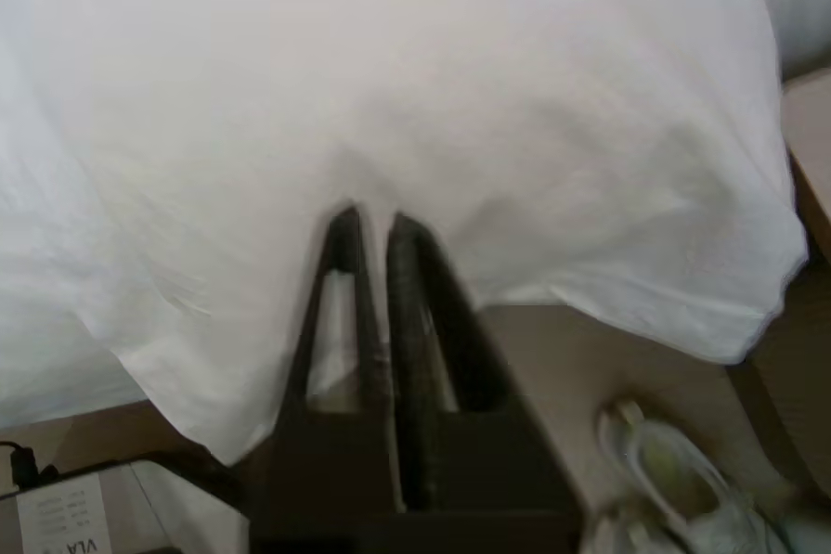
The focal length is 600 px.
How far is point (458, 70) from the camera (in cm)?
25.1
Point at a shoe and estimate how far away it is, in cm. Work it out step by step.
Pixel: (715, 521)
Edges: (662, 517), (717, 470)
Size in pixels = √((717 - 662)² + (517 - 470)²) = 72 px
Real size ≈ 9.3 cm
Depth = focal length · real size / size in pixels = 600 · 9.3 / 72 = 77.5 cm
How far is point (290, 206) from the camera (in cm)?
27.7
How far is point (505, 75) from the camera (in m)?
0.25
